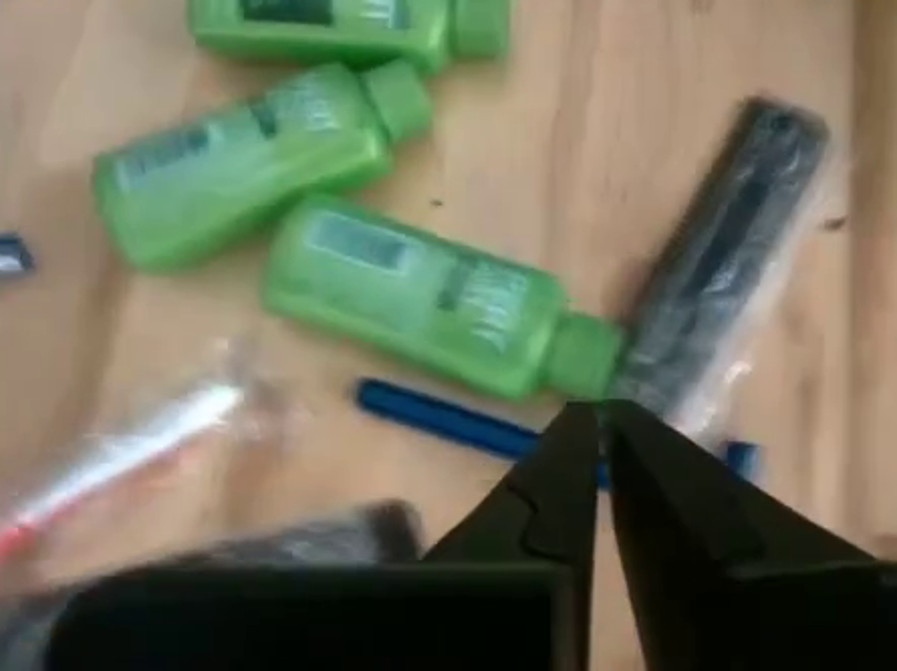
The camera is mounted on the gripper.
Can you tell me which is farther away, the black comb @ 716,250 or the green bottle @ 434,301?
The black comb.
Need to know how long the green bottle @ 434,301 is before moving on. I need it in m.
0.10 meters.
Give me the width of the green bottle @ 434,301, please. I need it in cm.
3 centimeters.
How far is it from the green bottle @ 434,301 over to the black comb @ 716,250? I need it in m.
0.09 meters.
